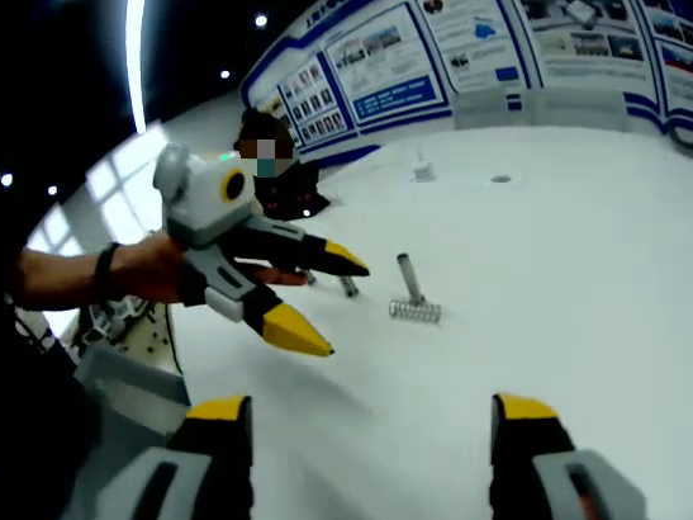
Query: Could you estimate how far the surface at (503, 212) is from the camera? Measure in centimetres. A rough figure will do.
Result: around 33 centimetres
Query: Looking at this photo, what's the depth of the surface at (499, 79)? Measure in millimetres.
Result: around 1421 millimetres
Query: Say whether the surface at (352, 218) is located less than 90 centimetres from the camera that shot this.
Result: yes
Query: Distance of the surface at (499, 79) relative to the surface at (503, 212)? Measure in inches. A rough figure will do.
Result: around 76 inches
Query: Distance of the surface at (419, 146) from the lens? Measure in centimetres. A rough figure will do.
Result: around 91 centimetres
